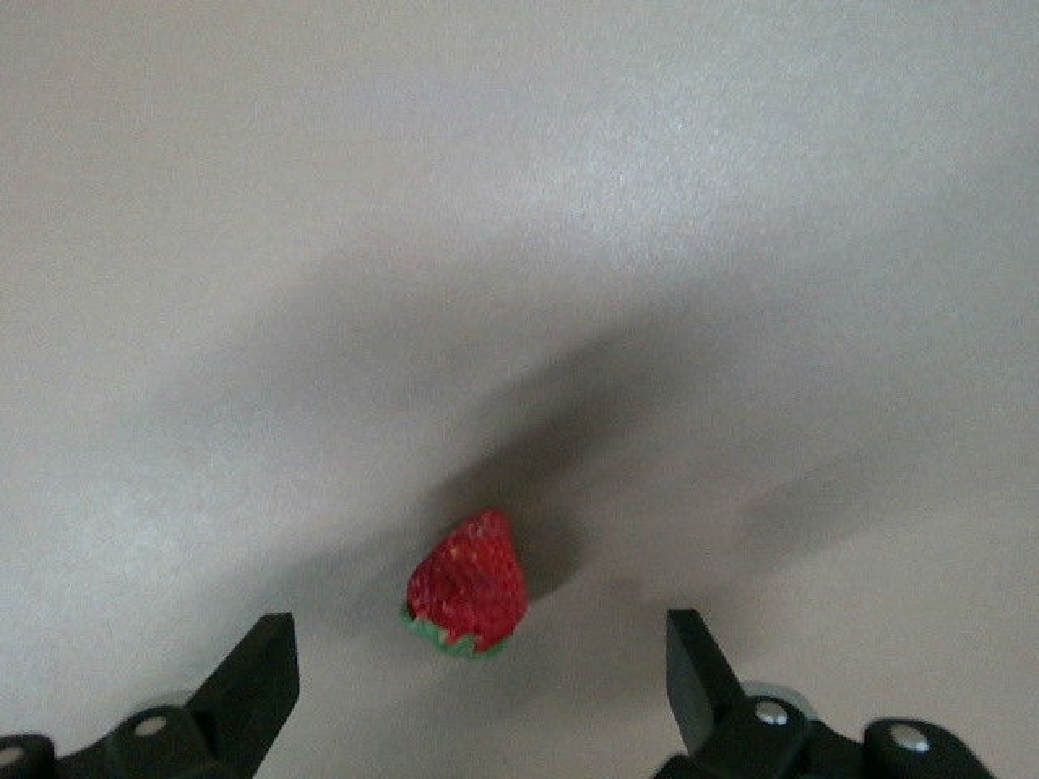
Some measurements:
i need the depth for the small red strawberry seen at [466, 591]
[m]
0.165
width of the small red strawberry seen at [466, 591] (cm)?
3.0
